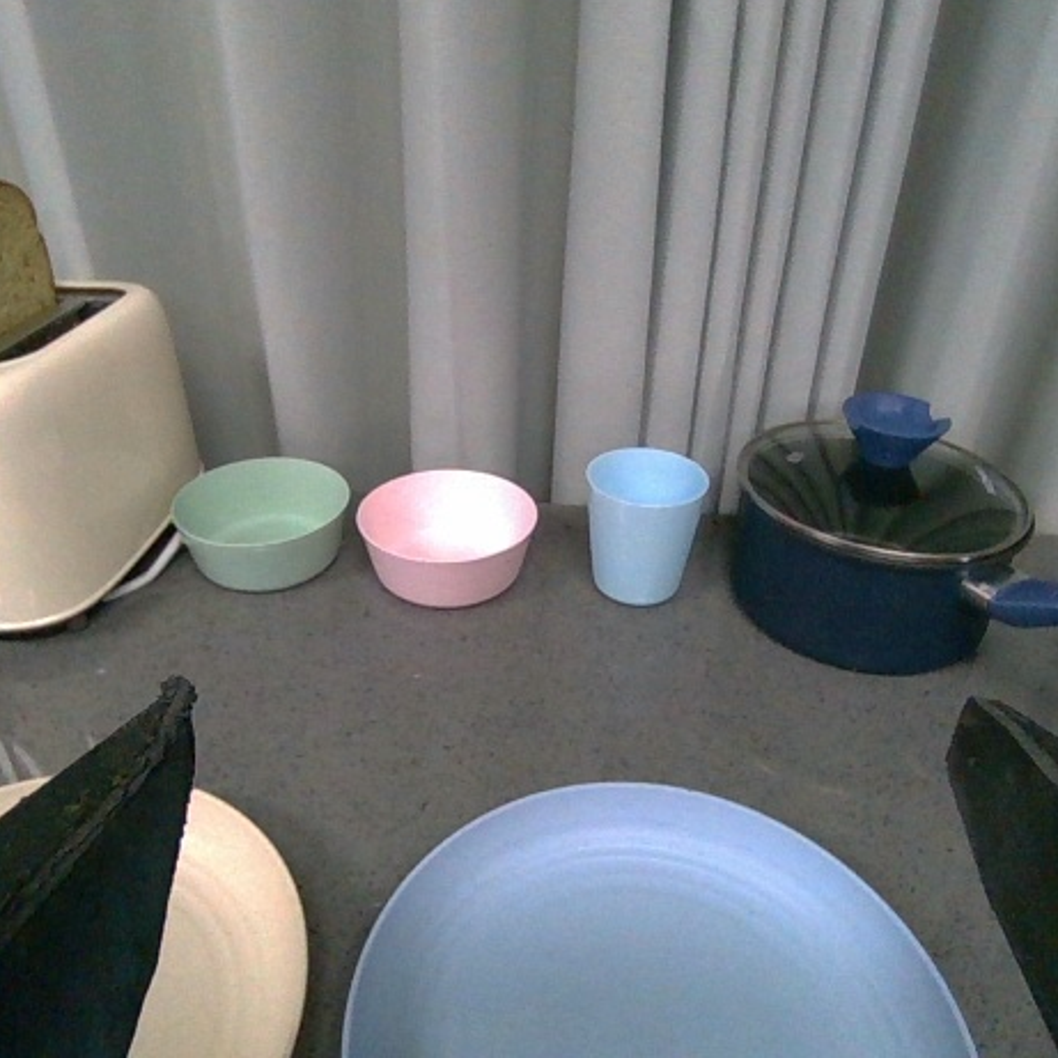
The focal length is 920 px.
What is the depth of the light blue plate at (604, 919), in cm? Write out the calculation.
Real size: about 20.8 cm
Edges: (377, 920), (900, 920)
Size in pixels = 900 - 377 = 523 px
Depth = focal length * real size / size in pixels = 920 * 20.8 / 523 = 36.6 cm
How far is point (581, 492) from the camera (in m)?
0.694
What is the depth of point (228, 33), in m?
0.539
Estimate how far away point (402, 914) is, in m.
0.366
